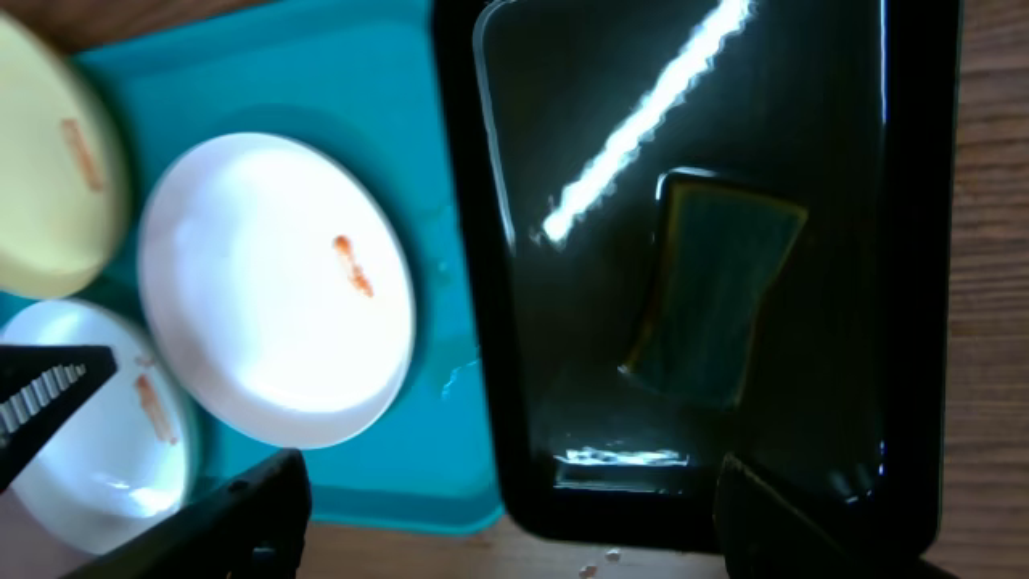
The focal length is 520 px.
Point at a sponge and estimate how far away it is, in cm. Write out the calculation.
Pixel: (716, 290)
Edge pixels: (673, 394), (741, 189)
Apparent size = sqrt((741 - 673)**2 + (394 - 189)**2) = 216 px
Physical size ~ 10.4 cm
Depth = focal length * physical size / apparent size = 520 * 10.4 / 216 = 25.0 cm
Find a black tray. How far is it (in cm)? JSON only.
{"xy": [531, 242], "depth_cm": 26.5}
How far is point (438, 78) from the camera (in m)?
0.222
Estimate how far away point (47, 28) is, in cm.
32.3
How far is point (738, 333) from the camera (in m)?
0.245
